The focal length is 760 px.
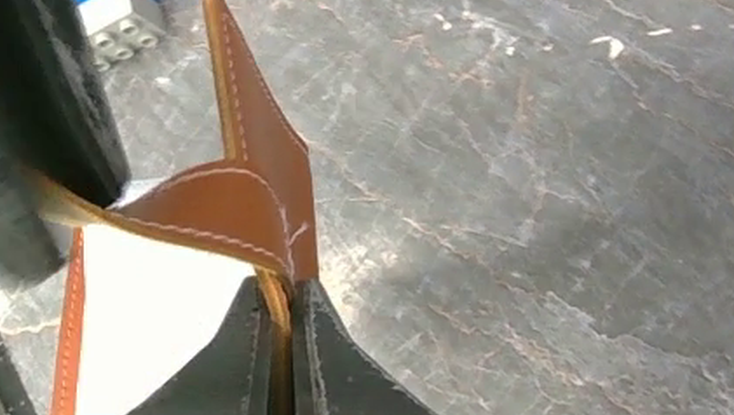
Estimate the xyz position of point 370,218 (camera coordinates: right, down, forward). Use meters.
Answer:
(0.001, 0.005, 0.342)

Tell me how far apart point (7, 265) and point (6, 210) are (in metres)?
0.011

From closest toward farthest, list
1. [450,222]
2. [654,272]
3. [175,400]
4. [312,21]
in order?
[175,400]
[654,272]
[450,222]
[312,21]

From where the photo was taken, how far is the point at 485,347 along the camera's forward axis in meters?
0.316

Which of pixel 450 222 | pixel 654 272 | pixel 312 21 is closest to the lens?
pixel 654 272

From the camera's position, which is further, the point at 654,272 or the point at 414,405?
the point at 654,272

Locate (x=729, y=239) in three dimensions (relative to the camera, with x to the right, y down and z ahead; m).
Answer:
(0.135, 0.012, 0.295)

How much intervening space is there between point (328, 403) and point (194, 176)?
0.045 meters

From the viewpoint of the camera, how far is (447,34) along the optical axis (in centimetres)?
34.5

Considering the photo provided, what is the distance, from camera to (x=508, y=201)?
0.324 m

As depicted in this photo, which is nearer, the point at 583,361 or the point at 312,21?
the point at 583,361

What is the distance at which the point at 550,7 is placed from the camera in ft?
1.087

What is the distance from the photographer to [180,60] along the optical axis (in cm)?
39.1

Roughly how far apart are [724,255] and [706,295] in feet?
0.054

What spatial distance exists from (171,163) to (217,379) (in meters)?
0.305

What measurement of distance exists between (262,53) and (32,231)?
0.293 meters

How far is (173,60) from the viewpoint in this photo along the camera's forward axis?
392 millimetres

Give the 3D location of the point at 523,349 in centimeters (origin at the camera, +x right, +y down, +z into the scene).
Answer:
(6.2, 5.7, 31.2)

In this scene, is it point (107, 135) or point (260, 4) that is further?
point (260, 4)

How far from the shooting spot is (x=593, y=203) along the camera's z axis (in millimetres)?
313

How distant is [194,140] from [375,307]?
12.9 centimetres

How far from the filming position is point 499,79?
0.333 m

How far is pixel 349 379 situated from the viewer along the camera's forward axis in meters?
0.093
